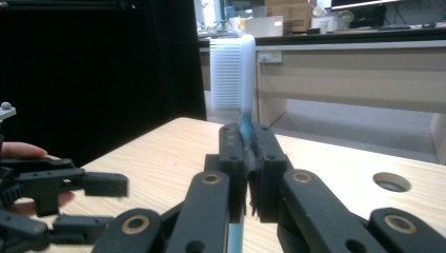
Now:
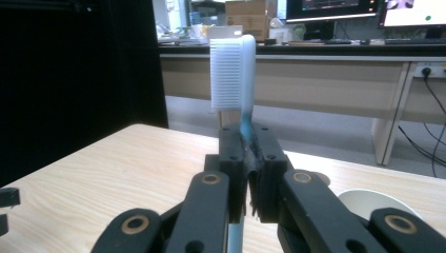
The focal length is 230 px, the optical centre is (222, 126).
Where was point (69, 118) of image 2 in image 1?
[115, 112]
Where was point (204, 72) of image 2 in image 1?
hidden
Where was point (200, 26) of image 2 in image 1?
[238, 19]
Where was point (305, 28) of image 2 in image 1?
[353, 15]
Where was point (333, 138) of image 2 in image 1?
[383, 136]
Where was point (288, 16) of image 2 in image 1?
[333, 3]
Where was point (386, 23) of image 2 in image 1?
out of view
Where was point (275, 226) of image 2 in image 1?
hidden
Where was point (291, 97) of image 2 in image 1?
[336, 91]
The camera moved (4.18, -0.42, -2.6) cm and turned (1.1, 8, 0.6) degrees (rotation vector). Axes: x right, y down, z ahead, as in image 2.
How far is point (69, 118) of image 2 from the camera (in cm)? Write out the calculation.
Same point in image 1: (115, 112)
Lens distortion: small
Without the rotation = (115, 112) rotated by (-1.1, -8, -0.6) degrees = (73, 117)
Disparity in x = 73 - 69 = 4 px, too small to triangulate
Depth by eye ≈ 132.1 cm
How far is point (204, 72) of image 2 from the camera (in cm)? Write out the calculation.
Same point in image 1: hidden, so can't triangulate
Depth by eye ≈ 177.3 cm
